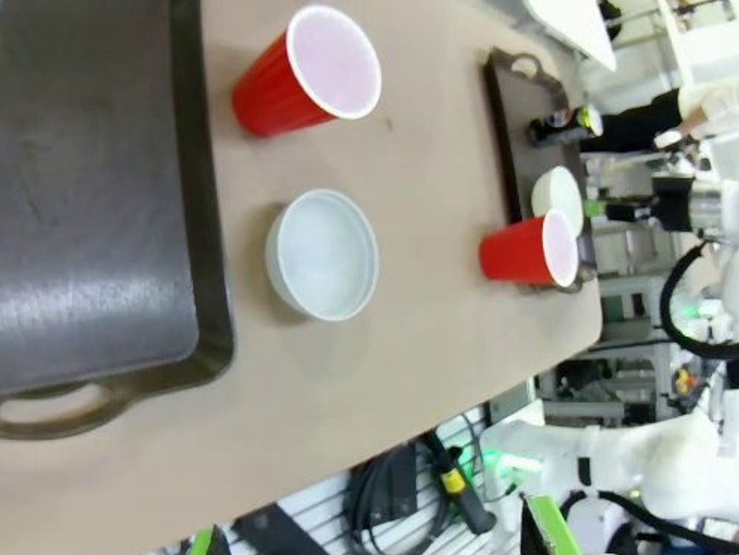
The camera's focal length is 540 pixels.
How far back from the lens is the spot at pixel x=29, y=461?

31.0 centimeters

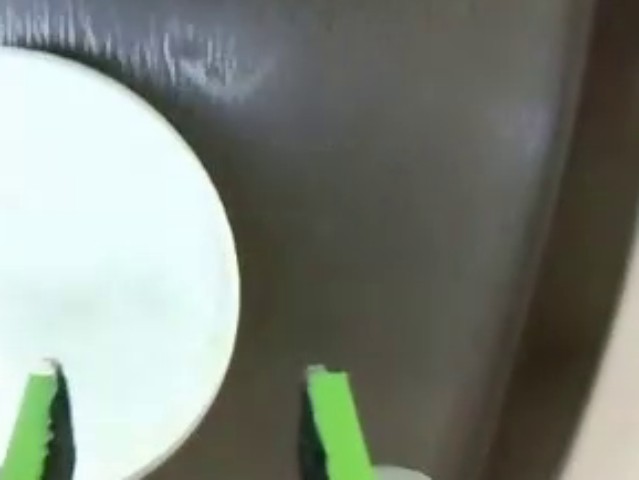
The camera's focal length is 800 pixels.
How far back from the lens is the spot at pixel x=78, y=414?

18.0 centimeters

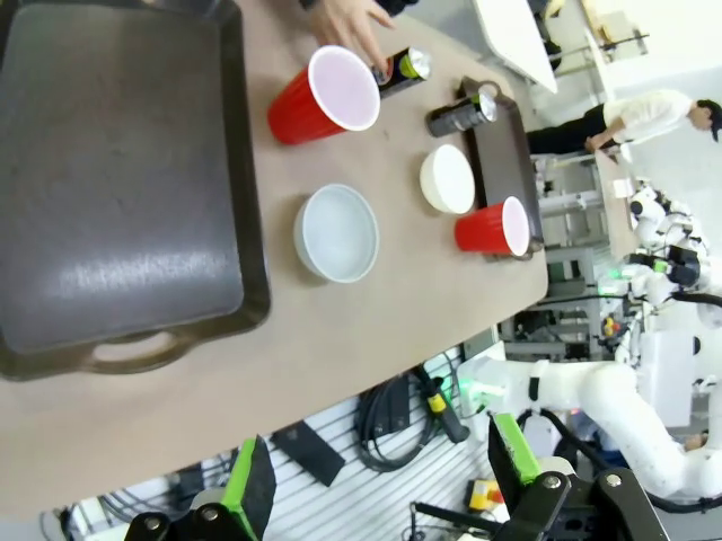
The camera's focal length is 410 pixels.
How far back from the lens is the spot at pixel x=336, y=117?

39.9 centimeters

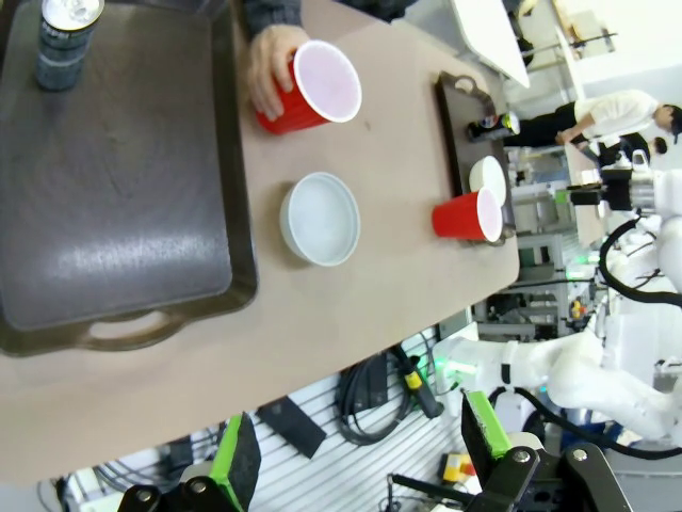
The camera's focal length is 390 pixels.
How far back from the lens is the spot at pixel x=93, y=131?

32.1 centimeters

